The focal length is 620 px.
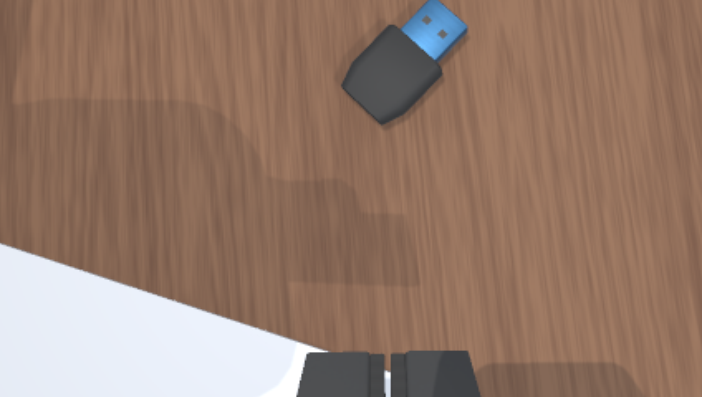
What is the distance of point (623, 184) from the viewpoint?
5.73 inches

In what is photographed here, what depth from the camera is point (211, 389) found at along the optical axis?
0.510 ft

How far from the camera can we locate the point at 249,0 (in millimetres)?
162

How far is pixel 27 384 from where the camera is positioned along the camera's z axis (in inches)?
6.38

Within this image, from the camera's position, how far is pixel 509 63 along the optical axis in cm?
15.1

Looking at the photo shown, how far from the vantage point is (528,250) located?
0.148 meters

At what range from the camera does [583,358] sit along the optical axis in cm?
14.4

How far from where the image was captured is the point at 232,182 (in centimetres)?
15.9
